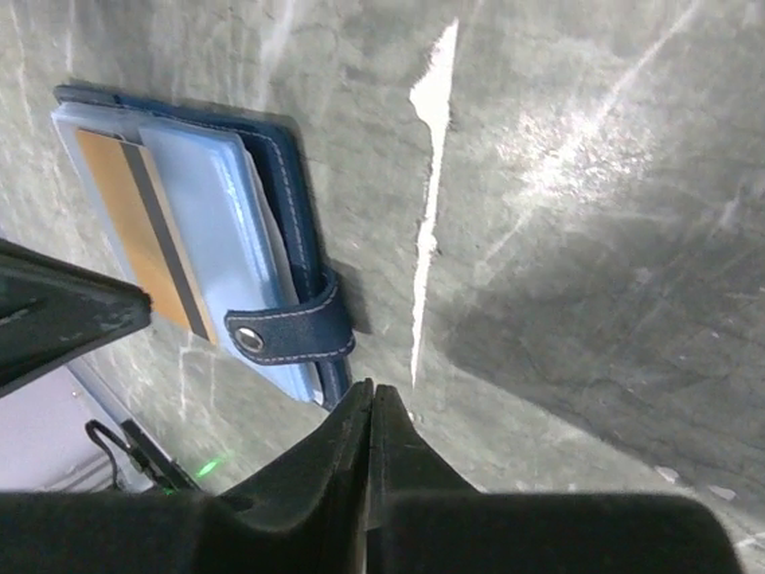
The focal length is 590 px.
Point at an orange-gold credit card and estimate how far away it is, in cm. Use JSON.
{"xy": [121, 167], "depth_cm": 21.3}
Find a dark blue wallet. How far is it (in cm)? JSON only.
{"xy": [303, 330], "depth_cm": 17.3}
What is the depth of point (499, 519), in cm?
3.2
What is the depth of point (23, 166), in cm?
37.3
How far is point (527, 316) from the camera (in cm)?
12.7
